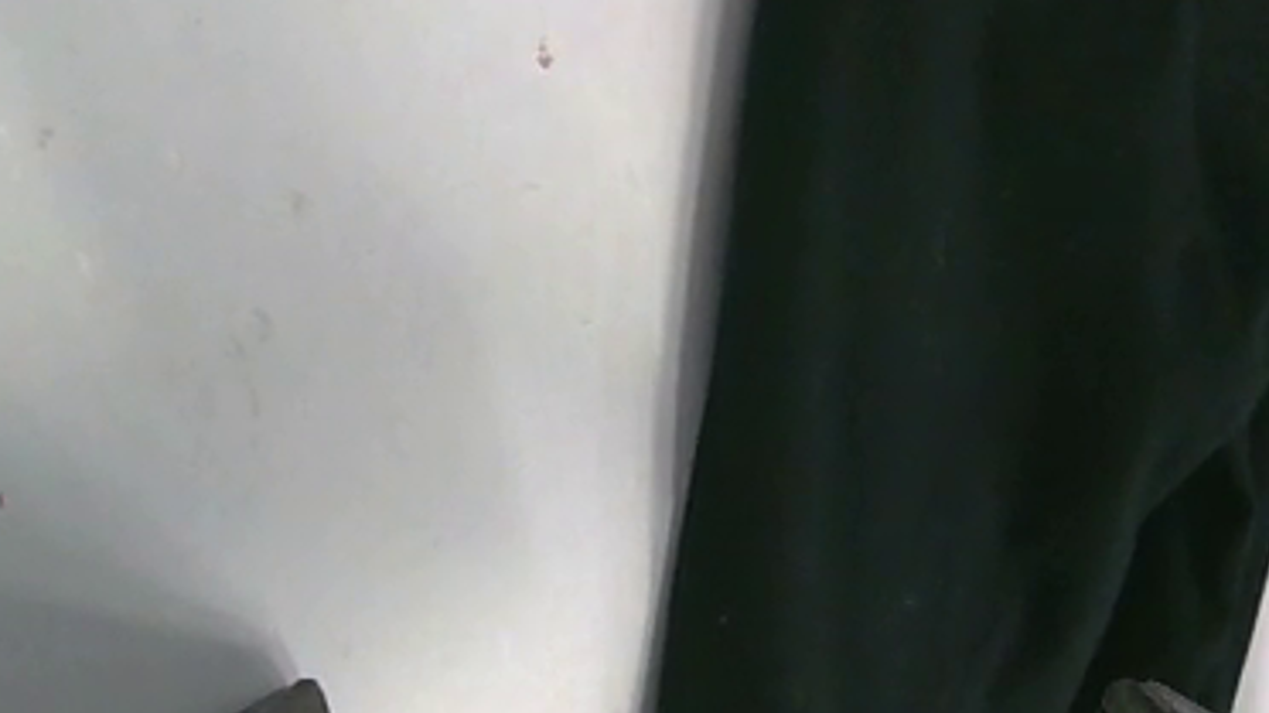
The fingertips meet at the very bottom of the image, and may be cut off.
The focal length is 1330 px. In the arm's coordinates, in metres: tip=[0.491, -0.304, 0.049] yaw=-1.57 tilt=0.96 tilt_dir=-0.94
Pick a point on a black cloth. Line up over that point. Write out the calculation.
Black cloth: pixel (1113, 35)
Spot straight below the gripper: (499, 624)
Gap right in the picture ~ 0.127 m
Gap up in the picture ~ 0.069 m
Picture right, in the arm's axes = (cos(yaw), sin(yaw)) = (cos(-1.57), sin(-1.57)) = (0.001, -1.000)
Picture up, in the arm's axes = (-sin(yaw), cos(yaw)) = (1.000, 0.001)
Move = gap right * picture right + gap up * picture up = 0.127 * (0.001, -1.000) + 0.069 * (1.000, 0.001) = (0.069, -0.127) m
New position = tip + move = (0.491, -0.304) + (0.069, -0.127) = (0.560, -0.431) m
Length of the move = sqrt(0.069**2 + (-0.127)**2) = 0.145 m
Lined up to begin with (within 0.02 m)? 0.145 >= 0.02, so no
